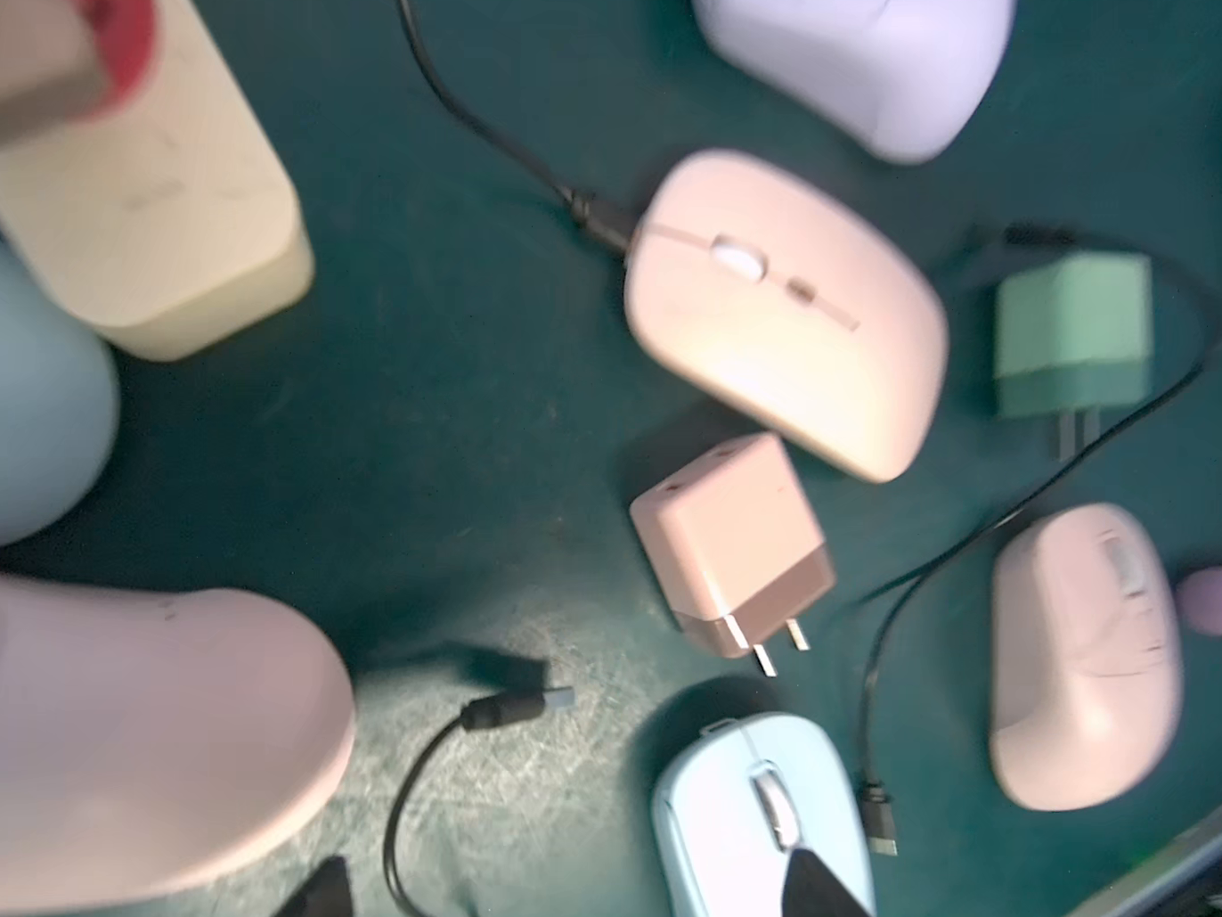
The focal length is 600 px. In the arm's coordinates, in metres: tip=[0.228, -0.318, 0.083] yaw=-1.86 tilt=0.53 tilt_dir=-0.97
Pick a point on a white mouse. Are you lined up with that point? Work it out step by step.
White mouse: pixel (1086, 621)
Spot straight below the gripper: (479, 708)
Offset right in the picture ≈ 0.203 m
Offset up in the picture ≈ 0.011 m
Picture right, in the arm's axes = (cos(yaw), sin(yaw)) = (cos(-1.86), sin(-1.86)) = (-0.285, -0.958)
Picture up, in the arm's axes = (-sin(yaw), cos(yaw)) = (0.958, -0.285)
Move = offset right × picture right + offset up × picture up = 0.203 × (-0.285, -0.958) + 0.011 × (0.958, -0.285) = (-0.047, -0.198) m
Target = tip + move = (0.228, -0.318) + (-0.047, -0.198) = (0.181, -0.516) m
Distance to move = √((-0.047)² + (-0.198)²) = 0.204 m
Lined up (within 0.02 m)? 0.204 ≥ 0.02, so no
